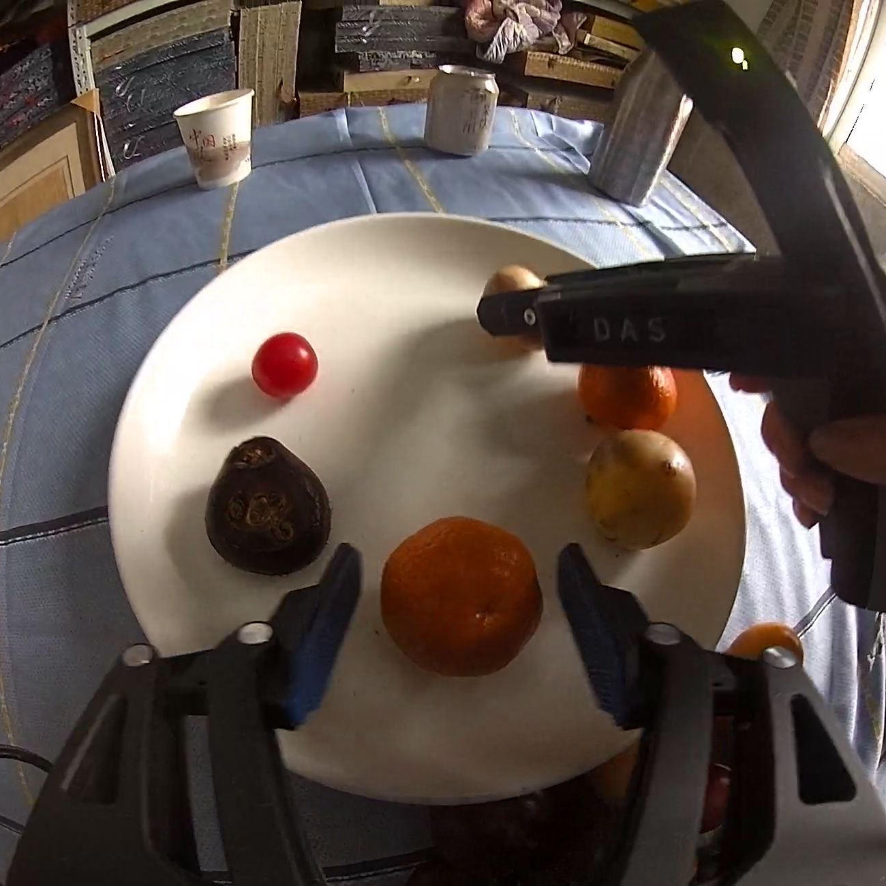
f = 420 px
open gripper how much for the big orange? 4.4 centimeters
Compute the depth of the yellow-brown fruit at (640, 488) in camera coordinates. 13.5 centimeters
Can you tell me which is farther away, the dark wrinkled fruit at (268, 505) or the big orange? the dark wrinkled fruit
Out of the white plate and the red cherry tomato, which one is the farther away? the white plate
